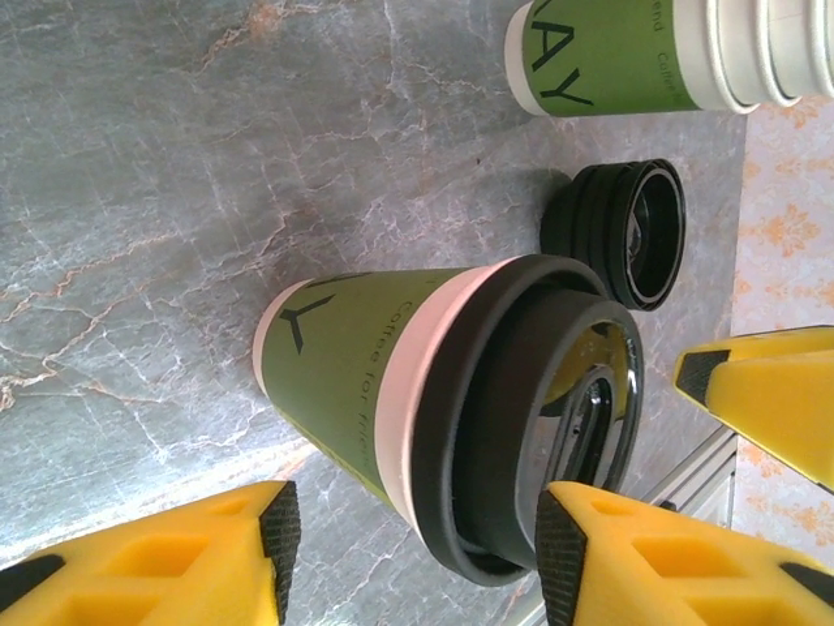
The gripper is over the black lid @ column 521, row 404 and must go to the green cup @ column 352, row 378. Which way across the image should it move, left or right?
Left.
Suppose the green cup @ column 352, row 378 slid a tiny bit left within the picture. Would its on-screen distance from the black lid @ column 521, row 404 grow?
Yes.
